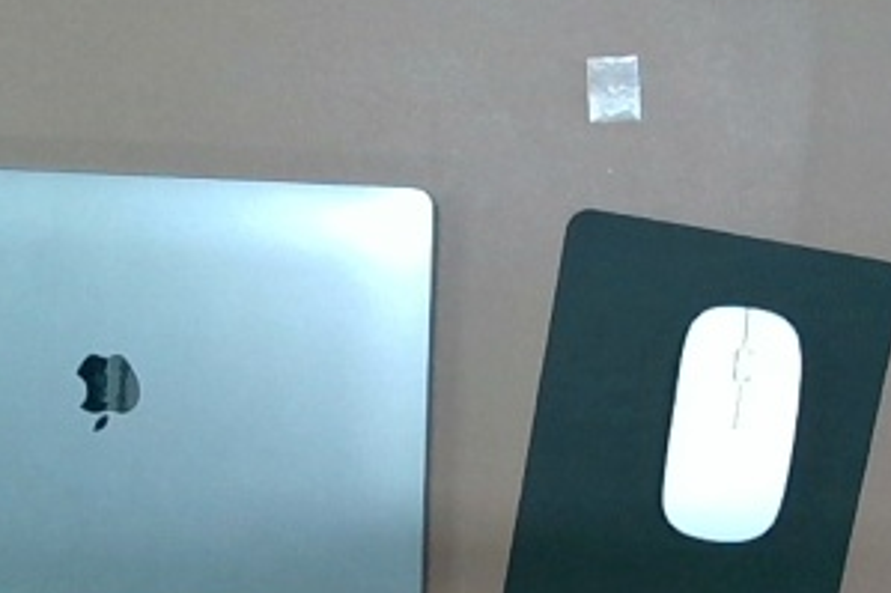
Question: Numbering them 1 and 2 from the right in this photo, which gets number 1, the silver laptop seen at (x=102, y=391) or the white mouse seen at (x=737, y=382)?
(A) the white mouse
(B) the silver laptop
Answer: A

Question: If the white mouse seen at (x=737, y=382) were pushed to the right in the image, would it end up nearer the photo's centre?
(A) no
(B) yes
Answer: A

Question: Which of the white mouse seen at (x=737, y=382) or the silver laptop seen at (x=102, y=391) would throw a shadow covering less area if both stood equally far from a single light?
(A) the silver laptop
(B) the white mouse
Answer: B

Question: Because of the silver laptop seen at (x=102, y=391), which side of the frame is the safe lane, left or right?
(A) right
(B) left
Answer: A

